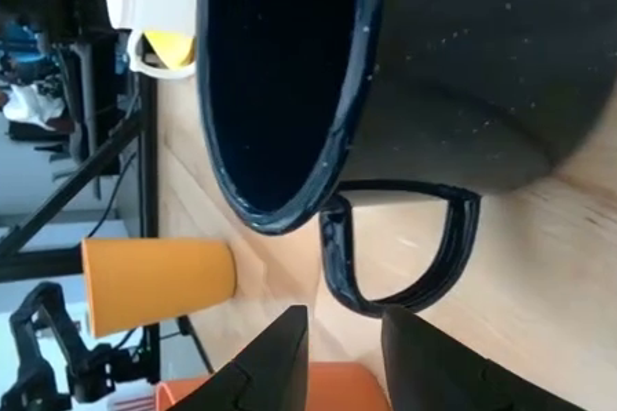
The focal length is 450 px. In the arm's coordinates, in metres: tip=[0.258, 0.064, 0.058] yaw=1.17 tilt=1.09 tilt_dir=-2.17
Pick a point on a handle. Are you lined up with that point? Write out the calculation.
Handle: at (440, 277)
Where the gripper would land if lowered vertically: (548, 282)
Offset right in the image ≈ -0.016 m
Offset up in the image ≈ 0.002 m
Image right, in the arm's axes = (cos(yaw), sin(yaw)) = (cos(1.17), sin(1.17)) = (0.390, 0.921)
Image up, in the arm's axes = (-sin(yaw), cos(yaw)) = (-0.921, 0.390)
Move = offset right × image right + offset up × image up = -0.016 × (0.390, 0.921) + 0.002 × (-0.921, 0.390) = (-0.008, -0.014) m
Target = tip + move = (0.258, 0.064) + (-0.008, -0.014) = (0.250, 0.050) m
Distance to move = √((-0.008)² + (-0.014)²) = 0.016 m
Lined up (within 0.02 m)? 0.016 < 0.02, so yes
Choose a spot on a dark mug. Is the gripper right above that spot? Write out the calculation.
Dark mug: at (384, 97)
Where the gripper would land if lowered vertically: (548, 282)
Offset right in the image ≈ 0.012 m, ignoring height (the point only appears left of the landing spot because of the viewpoint)
Offset up in the image ≈ 0.052 m
Image right, in the arm's axes = (cos(yaw), sin(yaw)) = (cos(1.17), sin(1.17)) = (0.390, 0.921)
Image up, in the arm's axes = (-sin(yaw), cos(yaw)) = (-0.921, 0.390)
Move = offset right × image right + offset up × image up = 0.012 × (0.390, 0.921) + 0.052 × (-0.921, 0.390) = (-0.043, 0.031) m
Target = tip + move = (0.258, 0.064) + (-0.043, 0.031) = (0.215, 0.095) m
Distance to move = √((-0.043)² + 0.031²) = 0.053 m
Lined up (within 0.02 m)? 0.053 ≥ 0.02, so no
